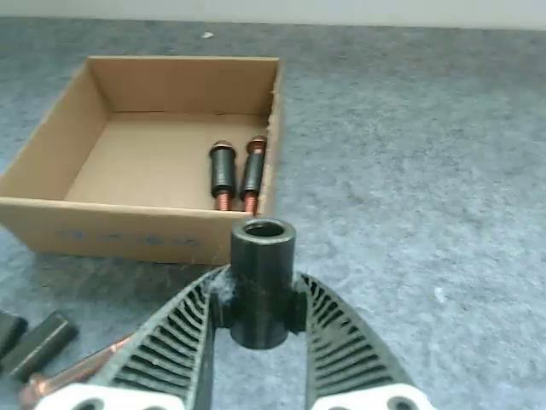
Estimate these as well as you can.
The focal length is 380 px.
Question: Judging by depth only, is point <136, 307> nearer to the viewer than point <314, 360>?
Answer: no

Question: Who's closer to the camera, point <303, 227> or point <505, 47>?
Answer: It looks like point <303, 227> is nearer.

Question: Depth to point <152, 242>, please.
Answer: 22 cm.

